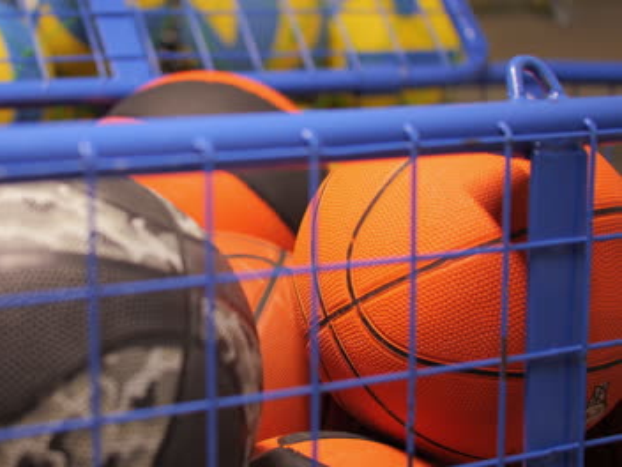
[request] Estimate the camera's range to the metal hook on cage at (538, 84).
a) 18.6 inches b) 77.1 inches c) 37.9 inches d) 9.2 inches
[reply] c
